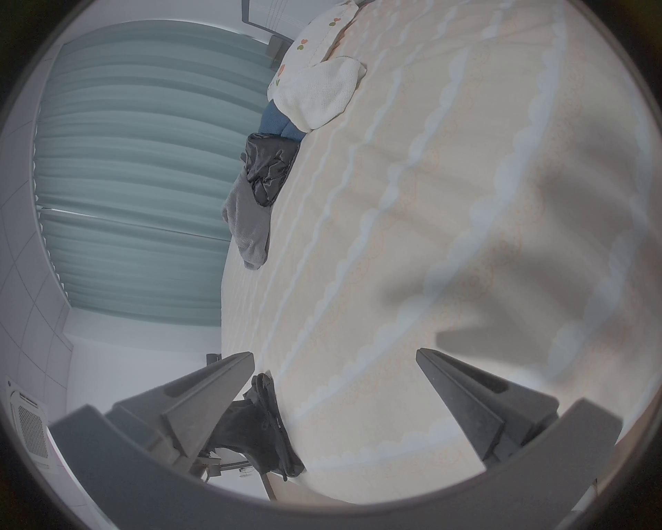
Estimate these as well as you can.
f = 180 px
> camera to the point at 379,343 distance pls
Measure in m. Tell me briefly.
The range from the camera to the point at 379,343 is 0.130 m.
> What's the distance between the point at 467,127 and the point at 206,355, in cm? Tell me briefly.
Measured in 3D, the distance from the point at 467,127 to the point at 206,355 is 306.1 cm.
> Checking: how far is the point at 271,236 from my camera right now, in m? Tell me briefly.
The range from the camera to the point at 271,236 is 0.383 m.
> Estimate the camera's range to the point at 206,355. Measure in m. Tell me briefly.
The camera is separated from the point at 206,355 by 2.076 m.
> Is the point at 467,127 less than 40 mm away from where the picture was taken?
no
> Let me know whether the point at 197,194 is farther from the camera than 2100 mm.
no
